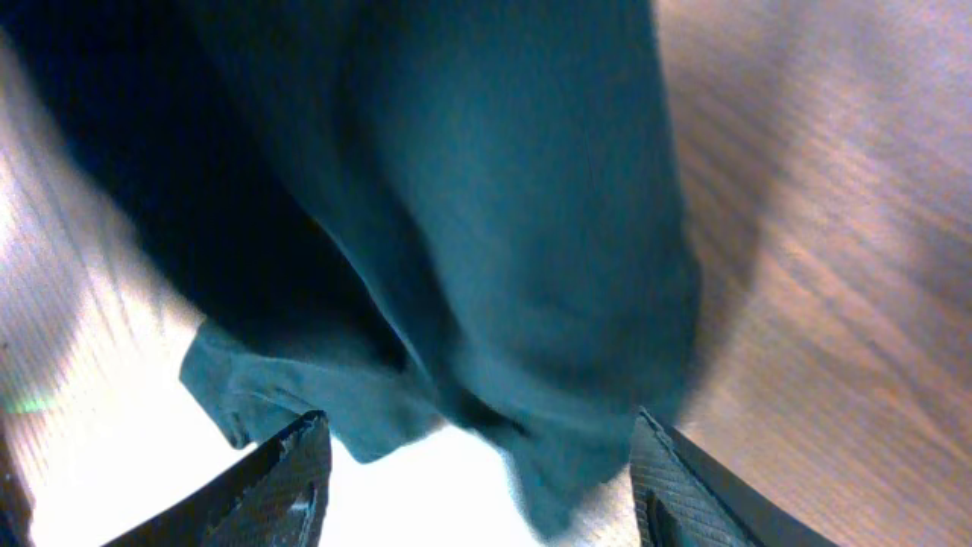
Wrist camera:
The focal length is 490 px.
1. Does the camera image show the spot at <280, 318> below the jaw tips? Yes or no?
no
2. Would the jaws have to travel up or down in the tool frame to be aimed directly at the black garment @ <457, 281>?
down
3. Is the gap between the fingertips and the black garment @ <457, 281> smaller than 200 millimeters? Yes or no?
yes
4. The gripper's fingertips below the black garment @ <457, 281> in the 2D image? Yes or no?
yes
